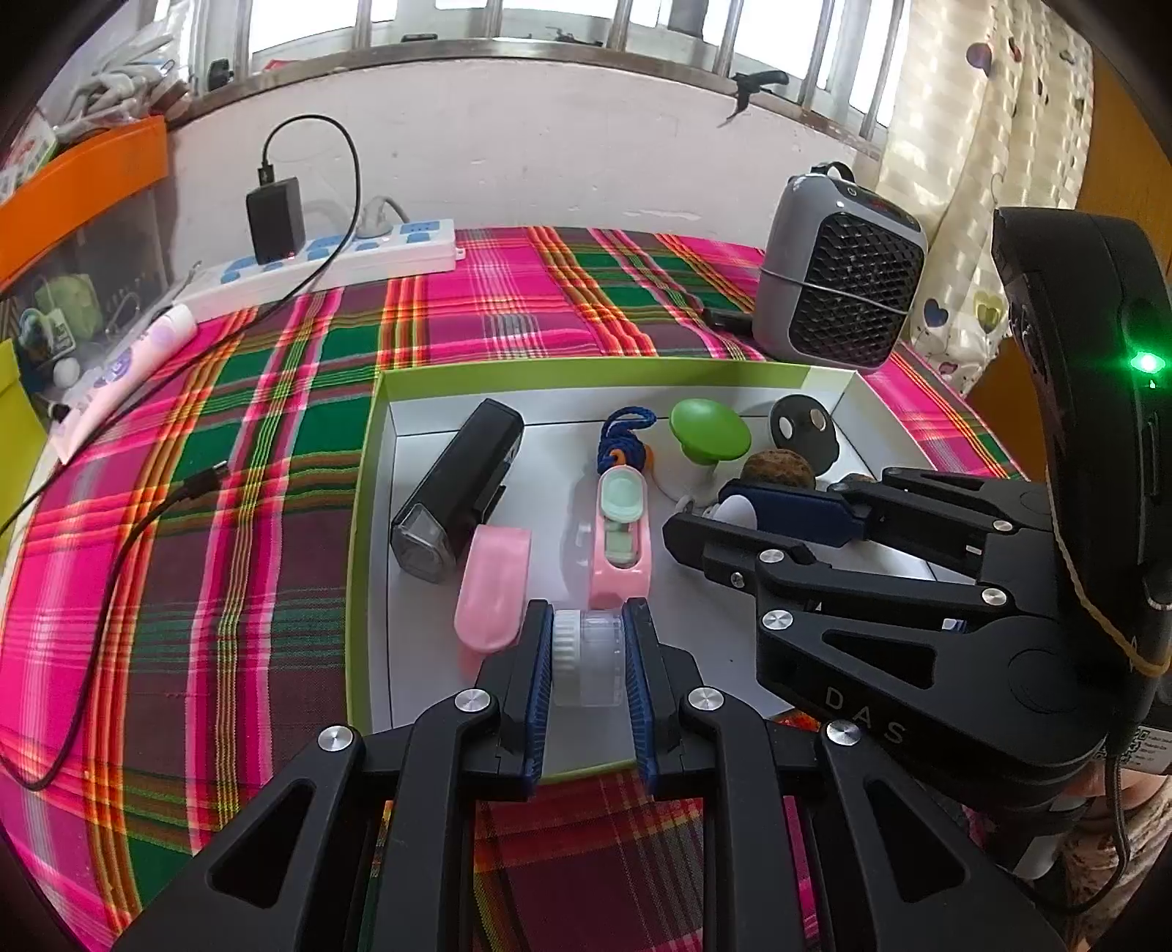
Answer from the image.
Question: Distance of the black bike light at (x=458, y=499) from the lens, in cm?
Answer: Approximately 13.3 centimetres

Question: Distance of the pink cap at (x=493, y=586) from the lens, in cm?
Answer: Approximately 11.7 centimetres

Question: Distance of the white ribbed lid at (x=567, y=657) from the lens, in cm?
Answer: Approximately 10.2 centimetres

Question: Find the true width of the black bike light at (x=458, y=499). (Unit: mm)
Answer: Approximately 25 millimetres

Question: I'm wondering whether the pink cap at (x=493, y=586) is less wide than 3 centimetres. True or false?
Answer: True

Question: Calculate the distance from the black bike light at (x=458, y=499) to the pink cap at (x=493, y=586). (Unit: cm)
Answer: Approximately 3.2 centimetres

